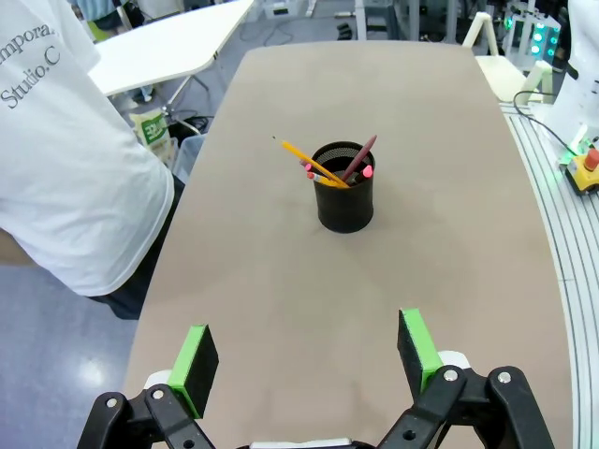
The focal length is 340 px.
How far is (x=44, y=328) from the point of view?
1541 millimetres

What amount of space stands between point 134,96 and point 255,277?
312.4cm

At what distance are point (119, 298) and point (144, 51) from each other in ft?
2.861

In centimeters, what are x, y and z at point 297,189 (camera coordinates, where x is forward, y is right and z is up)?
(54.0, -0.5, 6.6)

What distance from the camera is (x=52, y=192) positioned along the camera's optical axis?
460mm

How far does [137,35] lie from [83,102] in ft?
3.171

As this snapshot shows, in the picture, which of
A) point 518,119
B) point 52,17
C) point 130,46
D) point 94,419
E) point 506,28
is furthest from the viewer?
point 506,28

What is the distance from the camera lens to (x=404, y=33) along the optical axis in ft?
7.686

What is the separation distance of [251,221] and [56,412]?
171.4cm

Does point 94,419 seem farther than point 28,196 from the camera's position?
No

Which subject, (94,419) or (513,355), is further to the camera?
(513,355)

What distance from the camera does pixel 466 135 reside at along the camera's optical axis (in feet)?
1.814

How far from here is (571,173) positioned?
1.973ft

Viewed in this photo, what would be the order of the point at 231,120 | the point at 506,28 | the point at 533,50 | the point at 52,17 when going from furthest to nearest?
the point at 533,50 → the point at 506,28 → the point at 231,120 → the point at 52,17

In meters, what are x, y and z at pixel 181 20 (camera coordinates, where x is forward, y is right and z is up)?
(1.137, -0.484, 0.855)

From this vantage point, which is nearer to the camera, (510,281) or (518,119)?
(510,281)

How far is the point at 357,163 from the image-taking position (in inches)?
16.21

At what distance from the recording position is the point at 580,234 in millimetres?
548

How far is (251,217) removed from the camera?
1.718 feet

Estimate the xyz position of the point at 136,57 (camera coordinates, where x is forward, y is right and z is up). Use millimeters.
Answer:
(1002, -583, 615)

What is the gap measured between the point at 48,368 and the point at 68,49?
69.45 inches

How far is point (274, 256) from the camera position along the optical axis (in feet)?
1.570

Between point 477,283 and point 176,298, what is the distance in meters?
0.420
